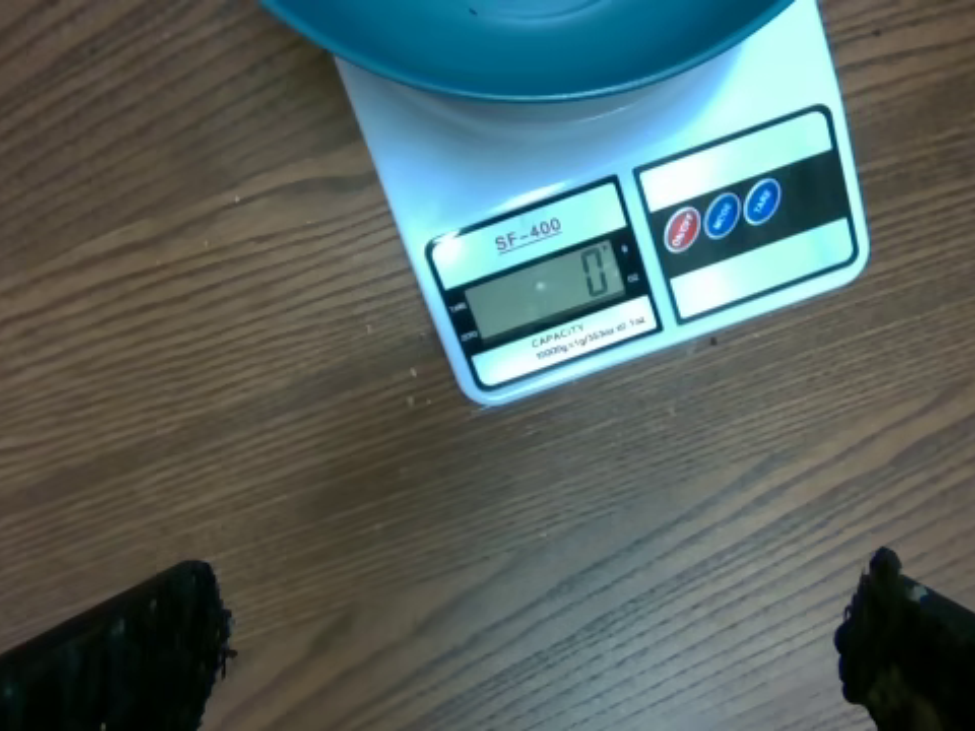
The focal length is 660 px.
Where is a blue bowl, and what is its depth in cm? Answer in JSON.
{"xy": [480, 49], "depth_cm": 19.4}
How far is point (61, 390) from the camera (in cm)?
24.2
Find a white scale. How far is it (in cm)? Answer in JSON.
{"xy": [624, 220], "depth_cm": 22.1}
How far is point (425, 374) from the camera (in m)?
0.246
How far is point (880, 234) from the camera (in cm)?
24.5
